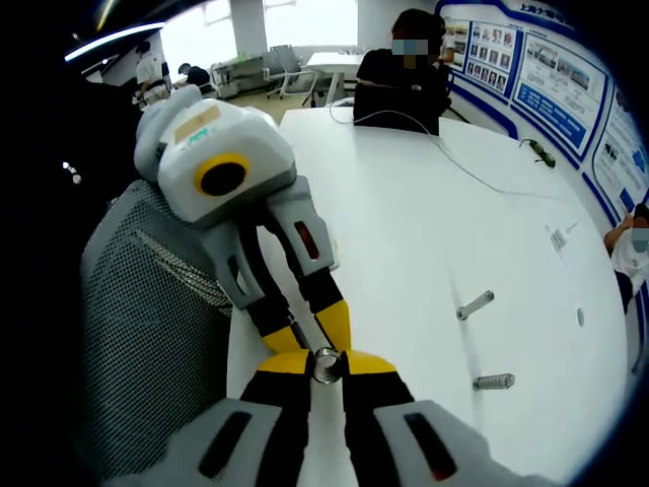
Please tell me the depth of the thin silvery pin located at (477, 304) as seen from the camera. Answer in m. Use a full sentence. The thin silvery pin located at (477, 304) has a depth from the camera of 0.172 m.
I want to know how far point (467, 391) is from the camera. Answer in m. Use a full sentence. In camera coordinates, point (467, 391) has a depth of 0.155 m.
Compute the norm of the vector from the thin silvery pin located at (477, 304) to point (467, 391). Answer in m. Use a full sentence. The Euclidean distance from the thin silvery pin located at (477, 304) to point (467, 391) measures 0.098 m.
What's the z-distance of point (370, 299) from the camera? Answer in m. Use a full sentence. The depth of point (370, 299) is 0.222 m.
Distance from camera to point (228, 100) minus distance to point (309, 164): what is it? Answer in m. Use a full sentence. Along the optical axis, point (228, 100) is offset behind point (309, 164) by 2.744 m.
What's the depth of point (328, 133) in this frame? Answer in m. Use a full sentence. Looking through the camera, point (328, 133) is about 0.431 m away.
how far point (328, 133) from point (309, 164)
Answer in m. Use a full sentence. Between point (328, 133) and point (309, 164), the distance is 0.137 m.
